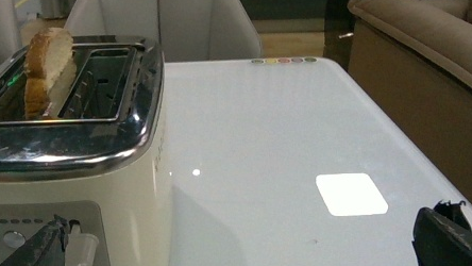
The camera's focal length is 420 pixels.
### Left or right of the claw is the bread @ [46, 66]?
left

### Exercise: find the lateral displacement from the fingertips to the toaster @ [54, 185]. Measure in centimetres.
left by 8.8

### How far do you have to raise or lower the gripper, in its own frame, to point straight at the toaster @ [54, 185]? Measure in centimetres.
down by 8.7

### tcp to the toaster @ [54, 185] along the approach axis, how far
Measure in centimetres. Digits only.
12.5

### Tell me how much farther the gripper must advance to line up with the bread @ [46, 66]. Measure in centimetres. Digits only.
23.2

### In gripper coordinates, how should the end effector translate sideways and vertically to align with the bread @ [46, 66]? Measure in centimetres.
left by 11.9, then down by 5.4

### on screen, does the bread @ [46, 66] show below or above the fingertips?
above

